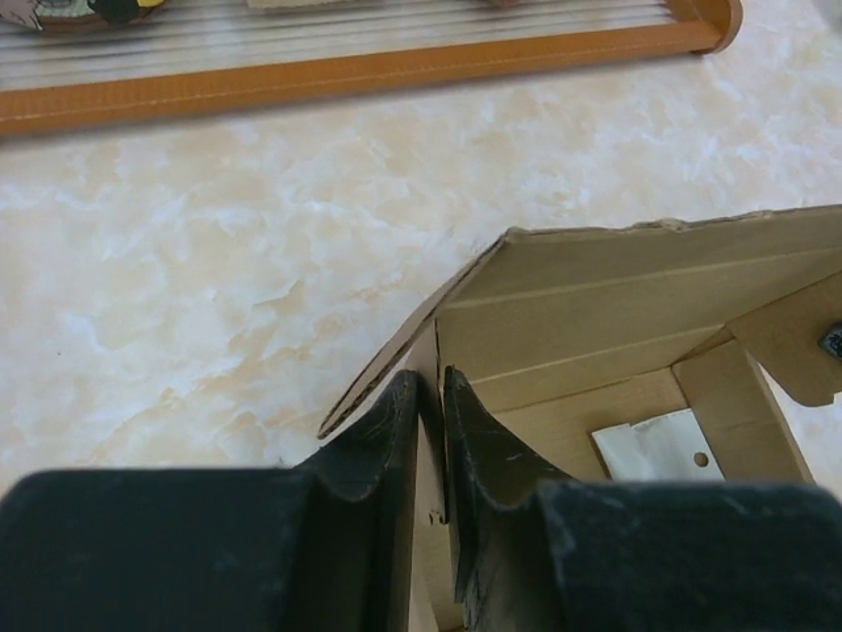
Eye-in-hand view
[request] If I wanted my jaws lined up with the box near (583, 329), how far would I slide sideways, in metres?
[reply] 0.056 meters right
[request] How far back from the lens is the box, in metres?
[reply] 0.189 meters
